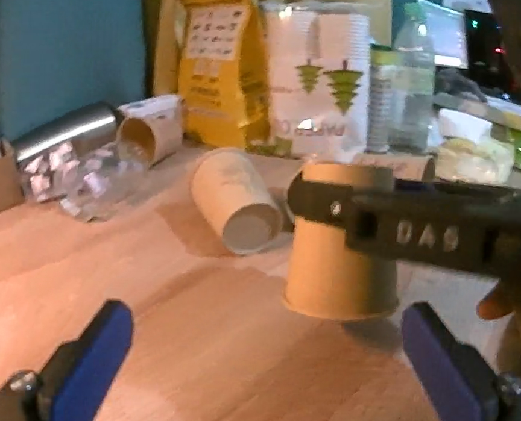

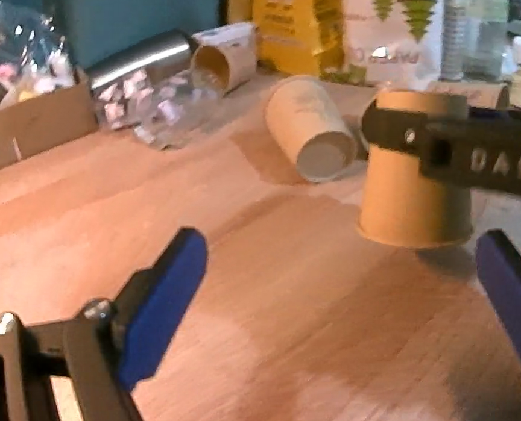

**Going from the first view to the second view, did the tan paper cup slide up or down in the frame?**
Up

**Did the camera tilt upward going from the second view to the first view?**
Yes

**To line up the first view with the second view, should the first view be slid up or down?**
Up

